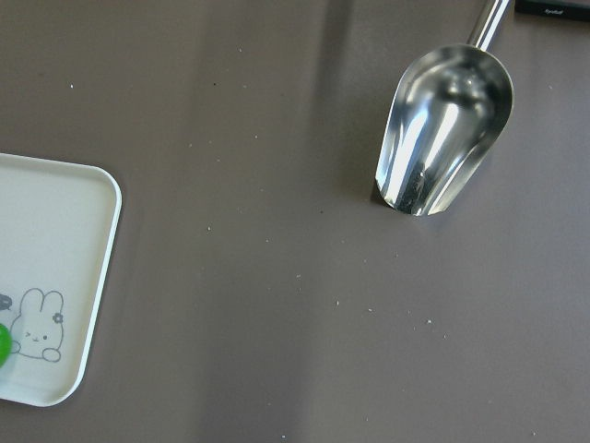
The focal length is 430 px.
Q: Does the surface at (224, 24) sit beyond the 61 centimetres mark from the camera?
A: no
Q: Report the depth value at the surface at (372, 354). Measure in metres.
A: 0.374 metres
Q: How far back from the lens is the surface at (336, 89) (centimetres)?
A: 41.7 centimetres
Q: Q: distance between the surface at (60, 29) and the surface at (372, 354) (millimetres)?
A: 458 millimetres
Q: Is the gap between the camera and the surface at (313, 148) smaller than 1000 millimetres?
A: yes
